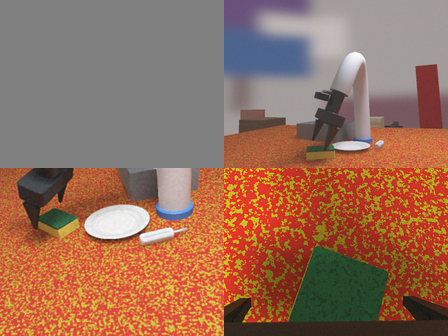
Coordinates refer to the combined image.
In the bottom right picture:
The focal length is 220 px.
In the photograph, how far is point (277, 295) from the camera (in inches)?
7.42

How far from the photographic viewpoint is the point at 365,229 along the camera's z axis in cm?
22.2

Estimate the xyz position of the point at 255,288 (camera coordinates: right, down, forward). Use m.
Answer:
(-0.071, 0.032, 0.186)

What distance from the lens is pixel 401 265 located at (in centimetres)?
22.0

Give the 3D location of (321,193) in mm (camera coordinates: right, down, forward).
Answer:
(-15, -60, 221)

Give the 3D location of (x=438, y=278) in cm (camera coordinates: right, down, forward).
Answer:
(9.8, 2.5, 22.5)

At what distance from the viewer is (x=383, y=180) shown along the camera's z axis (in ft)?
0.788

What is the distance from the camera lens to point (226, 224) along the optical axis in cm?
19.3

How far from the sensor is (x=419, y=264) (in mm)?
225

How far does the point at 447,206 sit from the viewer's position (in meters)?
0.248

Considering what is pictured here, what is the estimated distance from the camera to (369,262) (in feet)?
0.702

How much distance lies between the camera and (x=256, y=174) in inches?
8.32
